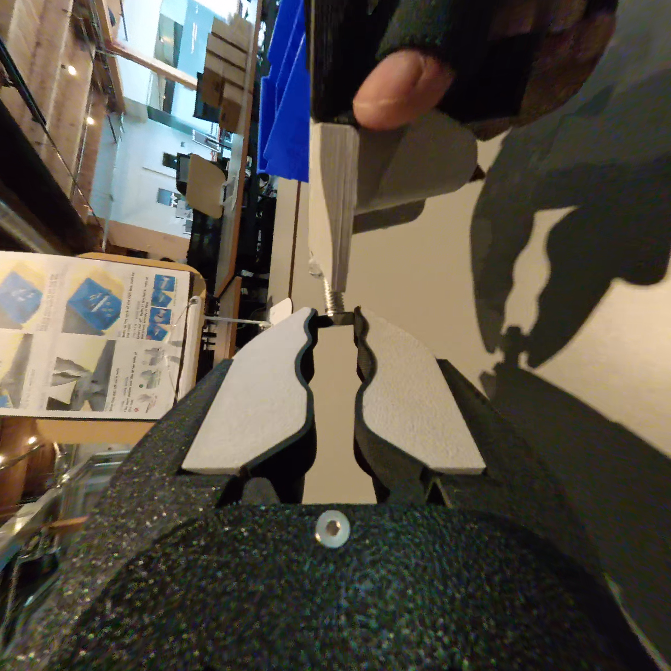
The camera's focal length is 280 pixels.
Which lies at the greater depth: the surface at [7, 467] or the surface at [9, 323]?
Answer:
I think the surface at [7, 467].
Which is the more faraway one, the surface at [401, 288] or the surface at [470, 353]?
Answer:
The surface at [401, 288], by depth.
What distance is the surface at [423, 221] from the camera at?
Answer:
Looks like 25.3 centimeters.
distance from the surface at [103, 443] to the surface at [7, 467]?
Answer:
Somewhere around 603.2 centimeters.
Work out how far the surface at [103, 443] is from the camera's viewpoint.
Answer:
Roughly 50.3 centimeters.
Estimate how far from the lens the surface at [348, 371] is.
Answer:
Depth: 33.3 centimeters.
